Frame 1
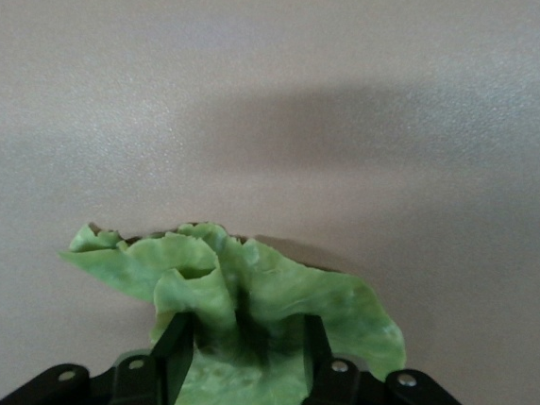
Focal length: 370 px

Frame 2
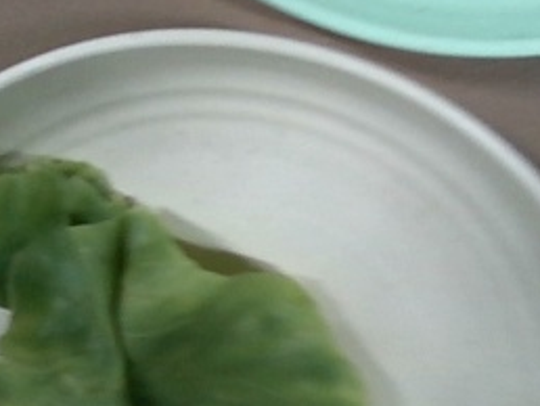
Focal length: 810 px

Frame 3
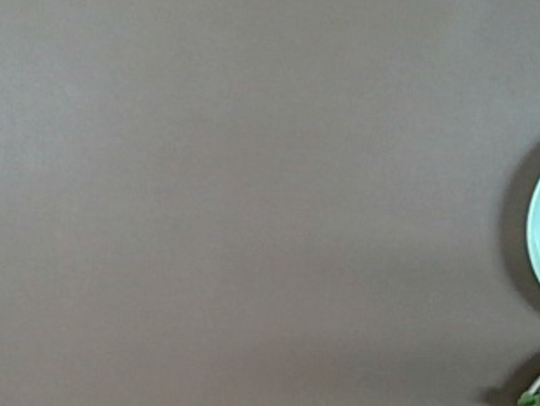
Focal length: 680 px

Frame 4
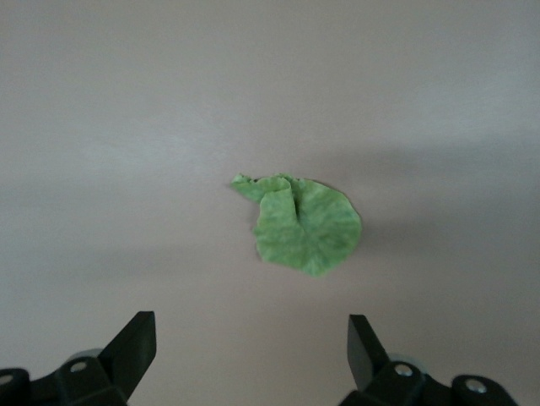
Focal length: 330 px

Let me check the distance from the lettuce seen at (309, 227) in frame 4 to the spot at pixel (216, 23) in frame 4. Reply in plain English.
Close to 228 mm.
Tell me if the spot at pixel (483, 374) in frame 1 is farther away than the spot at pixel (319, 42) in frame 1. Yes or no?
yes
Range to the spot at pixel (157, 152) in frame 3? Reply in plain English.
599 mm, roughly.
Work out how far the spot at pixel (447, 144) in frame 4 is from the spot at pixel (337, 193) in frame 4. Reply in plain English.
Approximately 123 mm.
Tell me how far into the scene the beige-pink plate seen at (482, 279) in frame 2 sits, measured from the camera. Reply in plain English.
178 mm.
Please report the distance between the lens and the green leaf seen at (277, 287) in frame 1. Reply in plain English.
138 mm or so.
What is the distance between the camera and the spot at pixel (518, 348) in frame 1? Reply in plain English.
It's roughly 154 mm from the lens.
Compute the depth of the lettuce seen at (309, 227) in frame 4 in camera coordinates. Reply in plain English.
It's 350 mm away.
